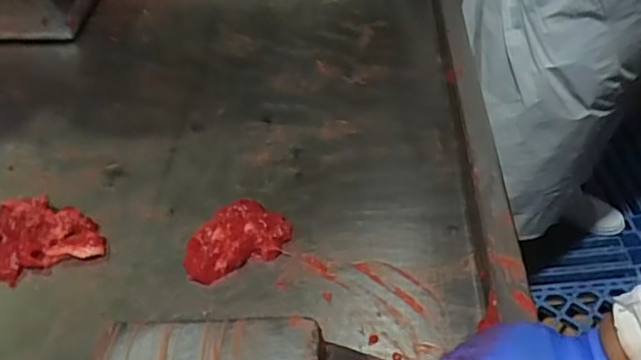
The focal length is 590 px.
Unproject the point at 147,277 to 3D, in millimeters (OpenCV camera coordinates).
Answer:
(-207, 116, 703)

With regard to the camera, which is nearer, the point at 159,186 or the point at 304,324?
the point at 304,324

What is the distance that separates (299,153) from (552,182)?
1.579 feet

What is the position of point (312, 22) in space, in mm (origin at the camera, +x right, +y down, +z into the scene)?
(-14, -263, 982)

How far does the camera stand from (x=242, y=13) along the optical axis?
1.040 meters

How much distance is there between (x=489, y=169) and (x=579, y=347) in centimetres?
24.6

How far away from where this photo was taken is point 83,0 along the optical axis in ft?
3.628

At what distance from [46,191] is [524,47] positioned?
0.721 m

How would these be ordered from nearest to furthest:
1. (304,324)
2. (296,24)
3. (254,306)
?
(304,324) < (254,306) < (296,24)

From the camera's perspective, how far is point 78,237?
0.725 m

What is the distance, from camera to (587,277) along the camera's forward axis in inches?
50.08

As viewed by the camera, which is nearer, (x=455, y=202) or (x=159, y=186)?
(x=455, y=202)

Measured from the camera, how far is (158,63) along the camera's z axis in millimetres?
976

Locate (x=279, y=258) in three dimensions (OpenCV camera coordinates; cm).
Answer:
(-4.7, 9.1, 68.1)

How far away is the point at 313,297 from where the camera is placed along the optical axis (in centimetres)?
64.3

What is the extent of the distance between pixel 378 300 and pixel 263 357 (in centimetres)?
19.6

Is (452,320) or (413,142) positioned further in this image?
(413,142)

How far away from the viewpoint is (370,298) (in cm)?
62.9

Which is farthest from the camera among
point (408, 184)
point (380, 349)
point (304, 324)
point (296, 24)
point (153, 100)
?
point (296, 24)

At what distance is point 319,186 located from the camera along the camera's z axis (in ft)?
2.475

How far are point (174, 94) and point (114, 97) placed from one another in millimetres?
103

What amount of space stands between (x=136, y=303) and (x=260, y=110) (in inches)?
12.91

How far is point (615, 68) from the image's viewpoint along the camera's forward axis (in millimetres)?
859
